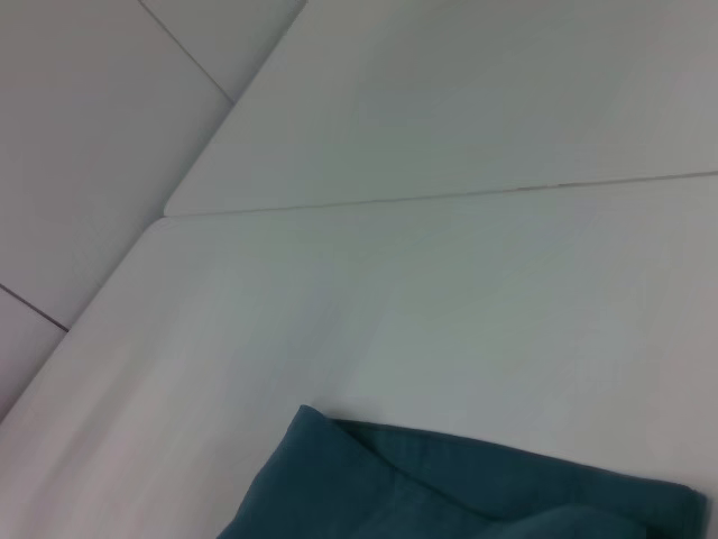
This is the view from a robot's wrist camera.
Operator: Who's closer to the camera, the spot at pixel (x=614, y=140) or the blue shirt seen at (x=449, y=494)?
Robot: The closer one is the blue shirt seen at (x=449, y=494).
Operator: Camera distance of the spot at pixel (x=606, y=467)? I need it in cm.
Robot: 31.7 centimeters.
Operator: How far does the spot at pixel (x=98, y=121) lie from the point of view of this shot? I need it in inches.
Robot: Somewhere near 33.2 inches.
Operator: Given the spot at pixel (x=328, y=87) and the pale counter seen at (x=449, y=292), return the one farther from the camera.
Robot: The spot at pixel (x=328, y=87), I'd say.
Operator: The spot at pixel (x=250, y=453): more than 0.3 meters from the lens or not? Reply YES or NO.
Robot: YES
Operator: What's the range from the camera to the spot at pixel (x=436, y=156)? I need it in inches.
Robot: Its depth is about 22.5 inches.
